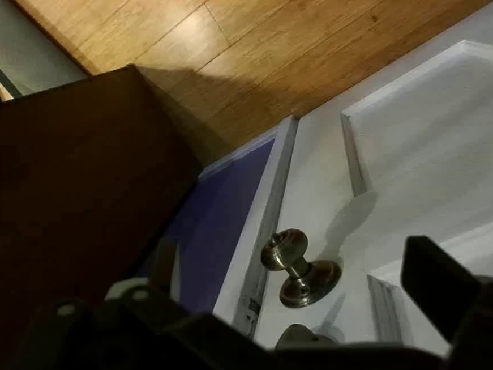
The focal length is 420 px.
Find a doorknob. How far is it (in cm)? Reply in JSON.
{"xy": [312, 281], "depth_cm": 40.2}
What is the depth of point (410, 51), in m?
1.053
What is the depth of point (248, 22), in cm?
111.1
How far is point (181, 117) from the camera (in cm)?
126.9
